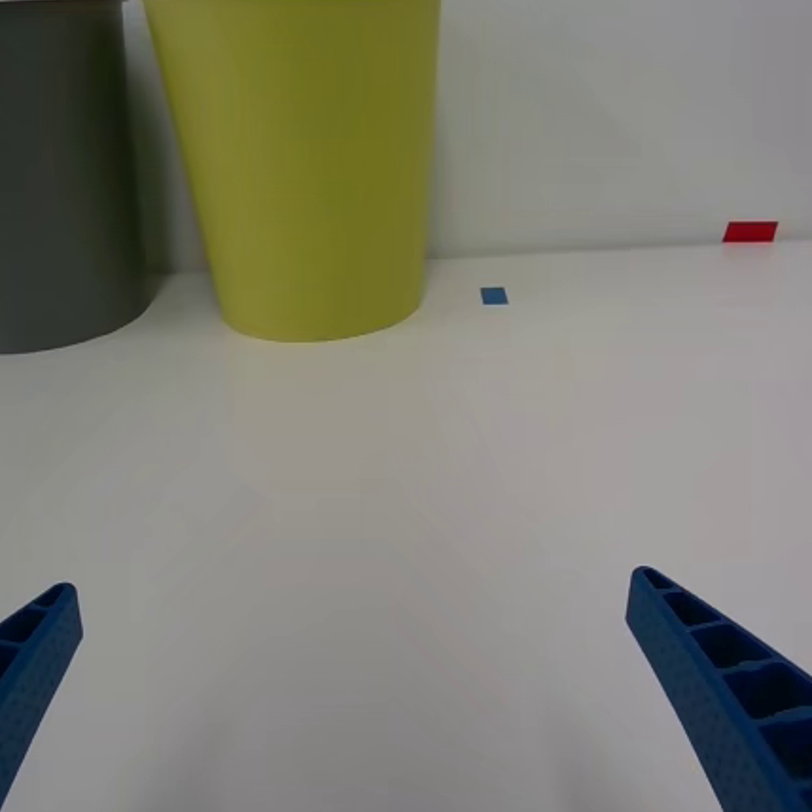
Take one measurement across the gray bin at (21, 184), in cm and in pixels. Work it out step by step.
True size: about 23.2 cm
Edge pixels: (13, 1), (36, 351)
Size in pixels = sqrt((36 - 13)^2 + (351 - 1)^2) = 351 px
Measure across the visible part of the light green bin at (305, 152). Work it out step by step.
True size: about 17.1 cm
Edge pixels: (183, 164), (433, 151)
Size in pixels = sqrt((433 - 183)^2 + (164 - 151)^2) = 250 px
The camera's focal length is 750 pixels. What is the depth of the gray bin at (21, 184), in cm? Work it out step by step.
Depth = focal length * true size / size in pixels = 750 * 23.2 / 351 = 49.6 cm
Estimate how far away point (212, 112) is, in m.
0.458
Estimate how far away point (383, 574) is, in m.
0.306
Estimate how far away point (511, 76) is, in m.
0.599
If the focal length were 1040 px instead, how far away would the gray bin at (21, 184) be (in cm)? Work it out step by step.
Depth = focal length * true size / size in pixels = 1040 * 23.2 / 351 = 68.7 cm
